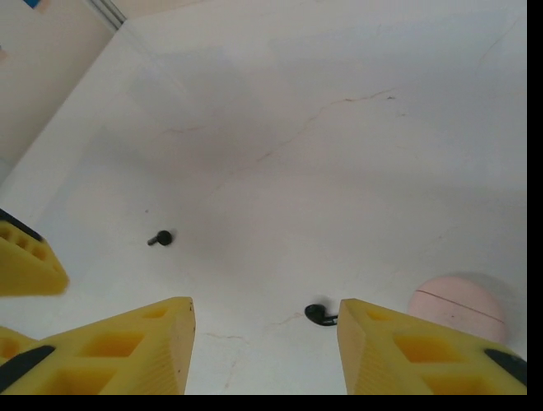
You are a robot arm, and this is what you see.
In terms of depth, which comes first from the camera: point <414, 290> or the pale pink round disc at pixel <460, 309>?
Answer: The pale pink round disc at pixel <460, 309>.
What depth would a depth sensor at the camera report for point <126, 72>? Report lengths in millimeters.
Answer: Approximately 618mm.
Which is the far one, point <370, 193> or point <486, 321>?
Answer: Point <370, 193>.
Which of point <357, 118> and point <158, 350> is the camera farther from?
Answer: Point <357, 118>.
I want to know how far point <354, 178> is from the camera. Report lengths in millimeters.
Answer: Approximately 279mm.
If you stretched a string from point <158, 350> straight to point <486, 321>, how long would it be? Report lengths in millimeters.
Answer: Approximately 185mm.
